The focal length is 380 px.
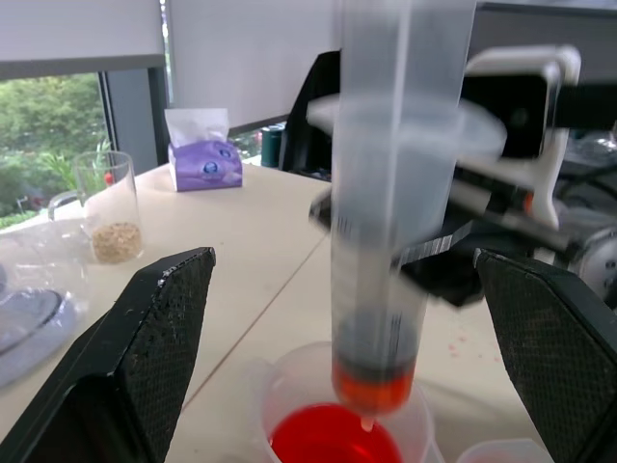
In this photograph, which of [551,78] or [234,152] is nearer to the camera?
[551,78]

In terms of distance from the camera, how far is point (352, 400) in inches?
6.66

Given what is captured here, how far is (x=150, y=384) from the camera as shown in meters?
0.07

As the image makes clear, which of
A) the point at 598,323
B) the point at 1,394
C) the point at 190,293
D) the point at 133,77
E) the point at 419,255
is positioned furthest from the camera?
the point at 133,77

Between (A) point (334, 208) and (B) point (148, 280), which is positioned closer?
(B) point (148, 280)

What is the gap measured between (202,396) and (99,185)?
0.26 m

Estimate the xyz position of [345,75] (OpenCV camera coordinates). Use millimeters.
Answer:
(10, -45, 108)

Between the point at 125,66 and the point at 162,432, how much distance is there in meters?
0.94

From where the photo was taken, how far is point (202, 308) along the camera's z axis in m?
0.09

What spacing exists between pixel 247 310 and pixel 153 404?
358mm

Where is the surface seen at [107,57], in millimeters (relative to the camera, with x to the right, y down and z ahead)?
(-423, -368, 787)

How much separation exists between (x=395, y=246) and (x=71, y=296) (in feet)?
1.17

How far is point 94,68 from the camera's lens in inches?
30.50

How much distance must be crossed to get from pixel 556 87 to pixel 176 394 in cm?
17.0

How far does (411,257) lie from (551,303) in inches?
2.21

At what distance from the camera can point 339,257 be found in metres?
0.13

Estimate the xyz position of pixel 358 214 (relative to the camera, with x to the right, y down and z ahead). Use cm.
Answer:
(1.5, -0.6, 12.0)

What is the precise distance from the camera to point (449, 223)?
5.42 inches

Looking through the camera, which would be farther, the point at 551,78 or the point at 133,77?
the point at 133,77

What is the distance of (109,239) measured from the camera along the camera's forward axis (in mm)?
453

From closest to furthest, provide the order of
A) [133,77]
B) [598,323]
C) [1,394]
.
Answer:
1. [598,323]
2. [1,394]
3. [133,77]

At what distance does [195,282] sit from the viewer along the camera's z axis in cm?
8.8

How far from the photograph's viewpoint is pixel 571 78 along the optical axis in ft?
0.49
